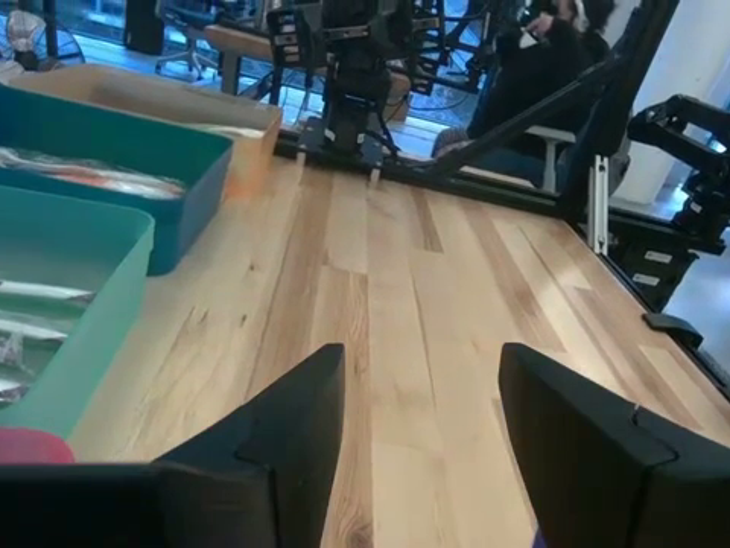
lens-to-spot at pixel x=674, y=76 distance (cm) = 386
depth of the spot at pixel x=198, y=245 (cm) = 44
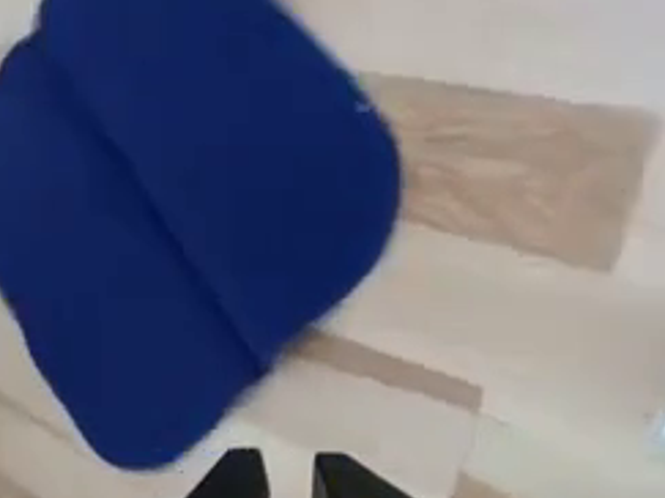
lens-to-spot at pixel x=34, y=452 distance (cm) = 39
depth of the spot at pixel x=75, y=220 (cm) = 38
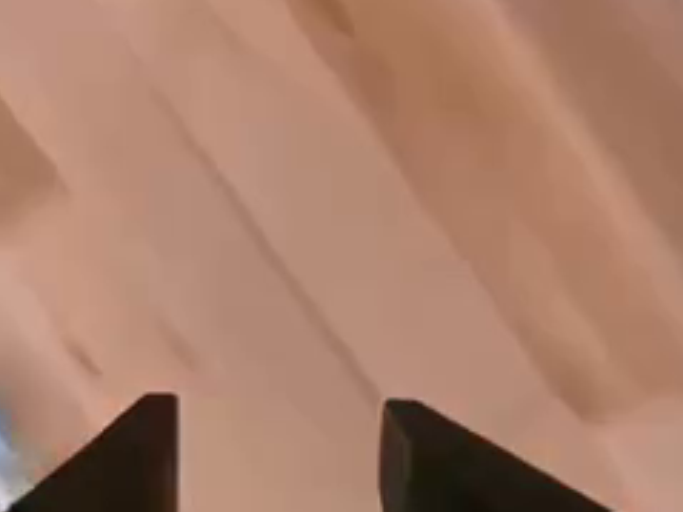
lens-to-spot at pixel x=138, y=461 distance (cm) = 8
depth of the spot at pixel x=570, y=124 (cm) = 25
